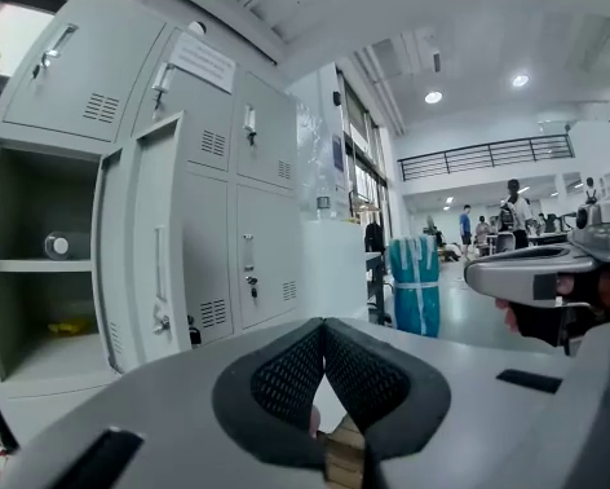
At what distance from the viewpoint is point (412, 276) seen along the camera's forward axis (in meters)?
1.510

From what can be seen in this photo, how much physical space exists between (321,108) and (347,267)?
1.879m

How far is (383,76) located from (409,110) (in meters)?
1.742

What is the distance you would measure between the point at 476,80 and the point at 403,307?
5.703 meters

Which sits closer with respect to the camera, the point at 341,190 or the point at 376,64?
the point at 341,190

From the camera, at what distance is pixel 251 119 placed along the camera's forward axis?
0.568m

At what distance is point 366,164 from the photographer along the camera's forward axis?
361.3cm

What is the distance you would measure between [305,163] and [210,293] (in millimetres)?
649

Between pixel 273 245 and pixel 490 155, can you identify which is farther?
pixel 490 155

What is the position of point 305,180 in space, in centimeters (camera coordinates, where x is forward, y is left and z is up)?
(81.5, -0.1, 27.7)

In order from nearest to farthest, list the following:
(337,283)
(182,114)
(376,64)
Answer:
(182,114)
(337,283)
(376,64)

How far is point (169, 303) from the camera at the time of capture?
0.195m

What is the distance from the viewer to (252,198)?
0.576m

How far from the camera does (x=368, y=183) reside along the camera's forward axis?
12.252 ft

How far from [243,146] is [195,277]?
401mm

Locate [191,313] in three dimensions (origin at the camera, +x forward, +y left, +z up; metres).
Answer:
(0.418, 0.262, -0.164)

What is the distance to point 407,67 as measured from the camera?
310.5cm

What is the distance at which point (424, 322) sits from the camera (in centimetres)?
146.9

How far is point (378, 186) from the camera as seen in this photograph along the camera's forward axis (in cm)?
423.5

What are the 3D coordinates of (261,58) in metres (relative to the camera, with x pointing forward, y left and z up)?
(1.147, 0.376, 1.459)

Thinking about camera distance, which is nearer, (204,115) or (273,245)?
(204,115)

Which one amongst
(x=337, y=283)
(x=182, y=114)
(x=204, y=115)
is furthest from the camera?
(x=337, y=283)

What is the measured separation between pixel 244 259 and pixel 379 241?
2639 mm
